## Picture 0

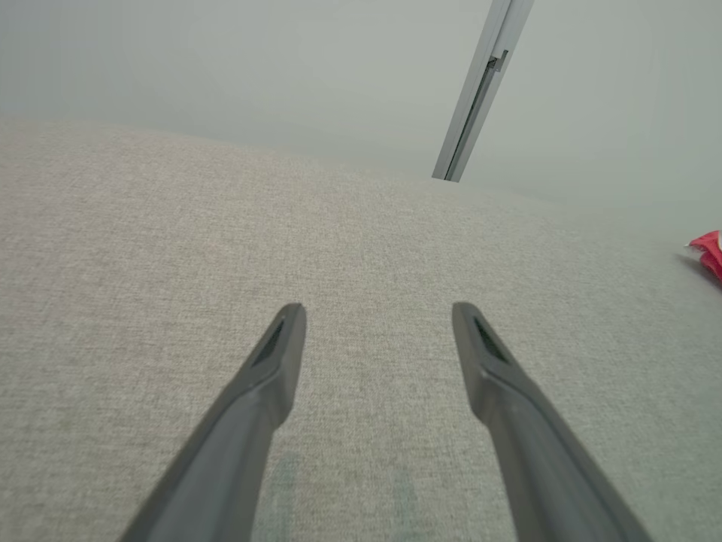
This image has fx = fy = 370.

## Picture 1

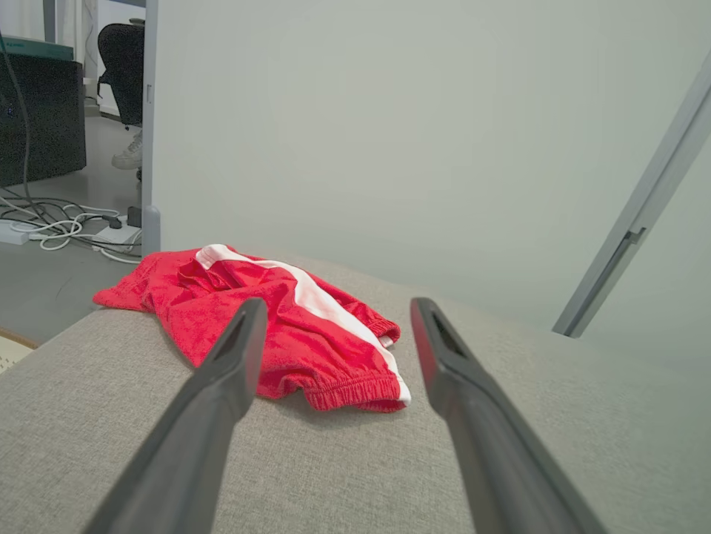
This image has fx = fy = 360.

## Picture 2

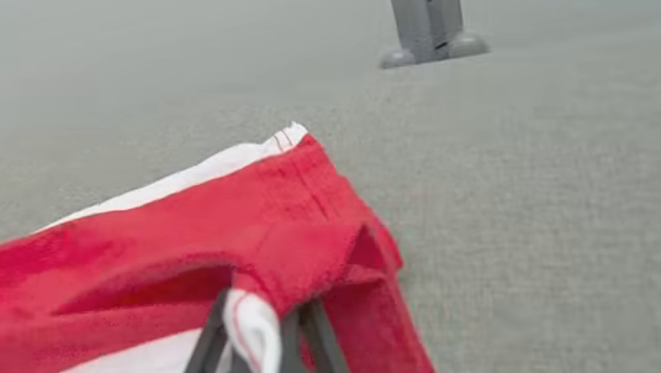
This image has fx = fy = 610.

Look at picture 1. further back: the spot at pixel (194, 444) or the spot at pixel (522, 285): the spot at pixel (522, 285)
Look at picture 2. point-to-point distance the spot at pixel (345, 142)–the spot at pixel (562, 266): 14 cm
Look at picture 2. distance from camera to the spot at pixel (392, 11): 67 cm
